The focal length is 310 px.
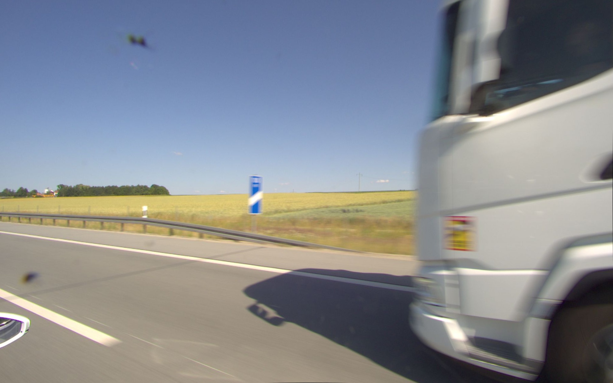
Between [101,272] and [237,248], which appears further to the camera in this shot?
[237,248]

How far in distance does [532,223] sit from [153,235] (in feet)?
47.4

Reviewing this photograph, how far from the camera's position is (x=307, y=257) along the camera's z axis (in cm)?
833

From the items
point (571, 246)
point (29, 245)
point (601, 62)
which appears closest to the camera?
point (601, 62)

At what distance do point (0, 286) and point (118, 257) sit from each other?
288 centimetres

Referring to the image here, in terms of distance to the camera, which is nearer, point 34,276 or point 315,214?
point 34,276

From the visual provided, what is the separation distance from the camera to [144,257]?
8510 mm

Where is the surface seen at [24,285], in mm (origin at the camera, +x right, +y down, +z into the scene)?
(-5033, 1517, 5594)

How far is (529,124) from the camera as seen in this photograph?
219 cm

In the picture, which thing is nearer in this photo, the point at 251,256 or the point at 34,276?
the point at 34,276

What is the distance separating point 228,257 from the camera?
27.4 ft

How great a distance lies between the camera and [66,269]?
6.98 meters

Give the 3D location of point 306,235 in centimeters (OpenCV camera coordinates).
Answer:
(0, 142, 1232)

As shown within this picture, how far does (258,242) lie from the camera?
438 inches

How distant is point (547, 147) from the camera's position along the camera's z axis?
2104mm

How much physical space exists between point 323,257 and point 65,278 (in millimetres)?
5657

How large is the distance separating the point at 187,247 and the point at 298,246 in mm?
3587

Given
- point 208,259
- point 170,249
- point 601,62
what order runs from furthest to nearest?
point 170,249, point 208,259, point 601,62

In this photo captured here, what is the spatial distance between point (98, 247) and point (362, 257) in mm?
8472

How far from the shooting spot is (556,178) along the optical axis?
2065 millimetres

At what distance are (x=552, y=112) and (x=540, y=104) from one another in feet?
0.32

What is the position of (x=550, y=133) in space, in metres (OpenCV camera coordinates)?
(1.63, -0.41, 2.10)

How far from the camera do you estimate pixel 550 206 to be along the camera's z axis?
6.86 feet
